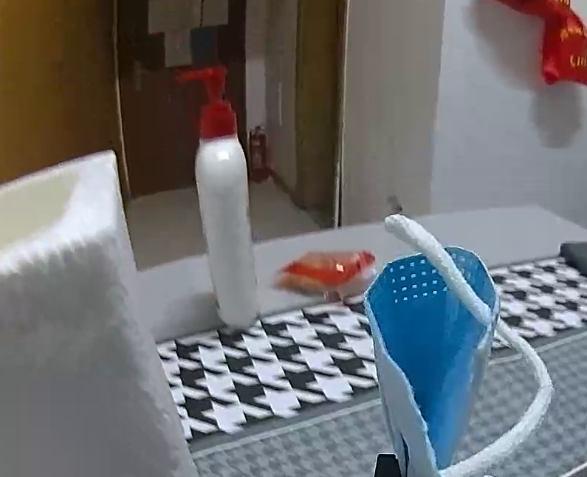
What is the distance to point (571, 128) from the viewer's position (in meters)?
1.46

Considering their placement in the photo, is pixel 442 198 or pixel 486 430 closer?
pixel 486 430

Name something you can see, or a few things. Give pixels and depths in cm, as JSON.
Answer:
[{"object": "houndstooth table", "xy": [273, 374], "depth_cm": 30.5}]

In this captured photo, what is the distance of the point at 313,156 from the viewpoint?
2910 mm

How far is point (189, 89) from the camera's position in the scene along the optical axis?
11.865 ft

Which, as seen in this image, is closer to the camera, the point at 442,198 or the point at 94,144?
the point at 442,198

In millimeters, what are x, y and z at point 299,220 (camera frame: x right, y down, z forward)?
(35, -114, 2881)

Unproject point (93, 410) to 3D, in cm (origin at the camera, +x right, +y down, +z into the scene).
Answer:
(-6.3, 4.6, 12.2)

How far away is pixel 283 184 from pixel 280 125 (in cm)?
44.3

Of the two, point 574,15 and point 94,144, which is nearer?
point 574,15

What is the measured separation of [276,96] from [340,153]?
1.37 metres

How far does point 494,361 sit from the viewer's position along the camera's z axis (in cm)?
29.2

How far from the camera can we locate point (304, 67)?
2692 mm

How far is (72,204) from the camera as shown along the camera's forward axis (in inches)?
5.91

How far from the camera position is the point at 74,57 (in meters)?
1.98

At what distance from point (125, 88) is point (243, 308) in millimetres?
3653

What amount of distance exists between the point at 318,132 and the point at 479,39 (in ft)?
5.35

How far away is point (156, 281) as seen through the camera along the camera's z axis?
0.46 meters
